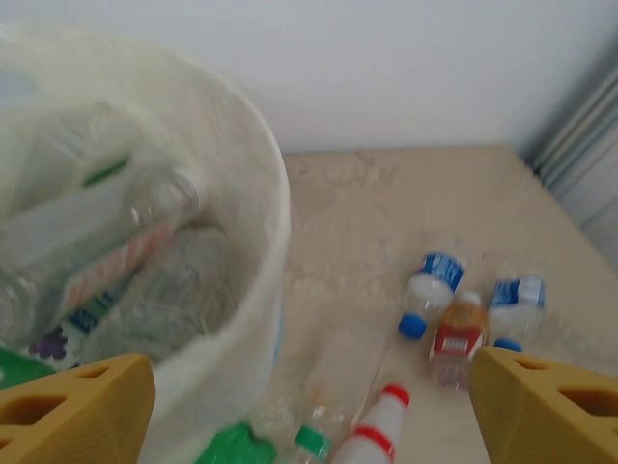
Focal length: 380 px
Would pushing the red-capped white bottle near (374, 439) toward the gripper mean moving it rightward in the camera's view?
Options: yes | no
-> no
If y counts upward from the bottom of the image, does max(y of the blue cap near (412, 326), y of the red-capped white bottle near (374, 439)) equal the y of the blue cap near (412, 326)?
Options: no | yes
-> yes
